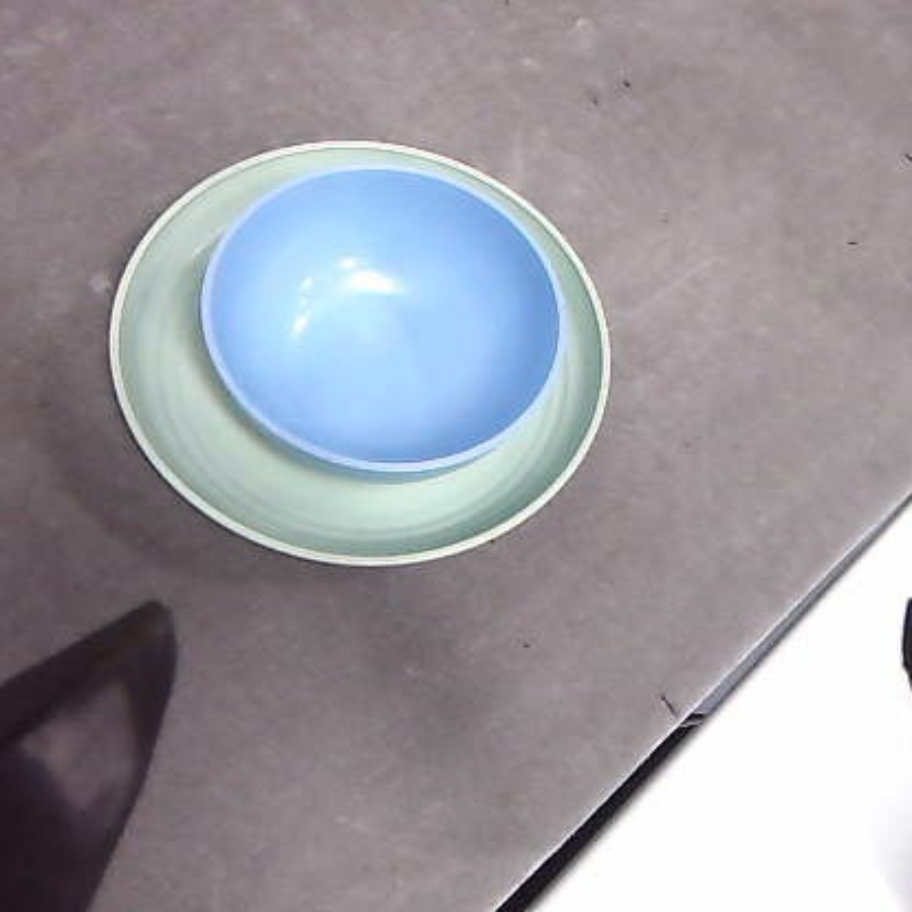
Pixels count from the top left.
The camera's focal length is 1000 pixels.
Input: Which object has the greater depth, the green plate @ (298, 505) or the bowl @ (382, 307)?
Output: the bowl
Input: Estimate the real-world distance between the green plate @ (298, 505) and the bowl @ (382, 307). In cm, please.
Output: ~10.1 centimeters
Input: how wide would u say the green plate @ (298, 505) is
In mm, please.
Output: ~201 millimeters
